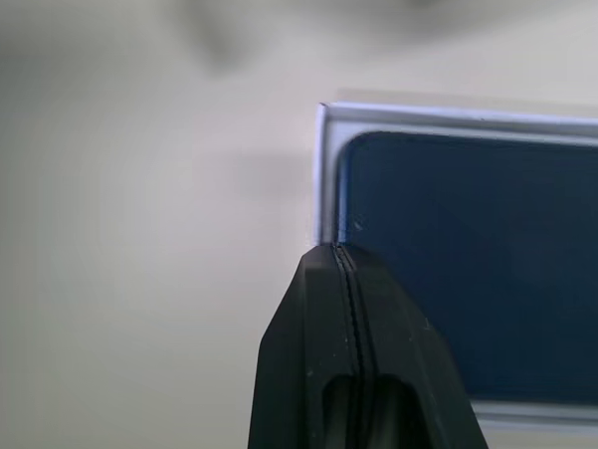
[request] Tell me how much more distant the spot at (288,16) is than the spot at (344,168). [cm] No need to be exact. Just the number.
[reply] 4
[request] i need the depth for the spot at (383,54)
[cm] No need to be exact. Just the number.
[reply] 15
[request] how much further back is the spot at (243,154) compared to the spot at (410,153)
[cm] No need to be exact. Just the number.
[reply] 2
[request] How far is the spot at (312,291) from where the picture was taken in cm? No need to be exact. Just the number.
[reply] 7
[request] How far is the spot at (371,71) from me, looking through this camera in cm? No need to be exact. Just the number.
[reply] 15
